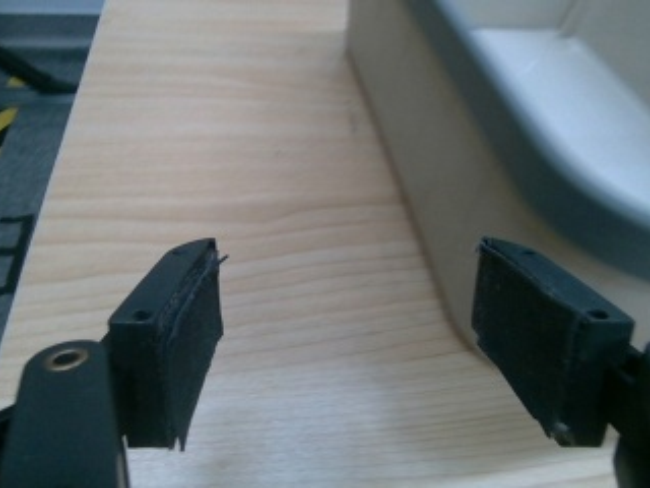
Give me the range from the camera to the spot at x=569, y=240. [cm] Round it. Just the number.
13
Give me the range from the camera to the spot at x=374, y=247. [cm] Round it. Just the number.
23
Give me the range from the camera to the spot at x=202, y=419. [cm] Round it. Just the number.
17
Give me the range from the camera to the spot at x=642, y=238. [cm] Round it. Just the number.
12
Give me the range from the camera to the spot at x=590, y=350. [cm] Round it. Just the number.
7
Give me the range from the camera to the spot at x=265, y=41. [cm] Round it. Just the number.
34
If you measured straight from the spot at x=374, y=247 to the spot at x=590, y=350 with a ruler, what would you get (cm)? Round it. Just the number.
16
How far back from the lens is the spot at x=183, y=116 (cm)? Round it. Just the number.
28
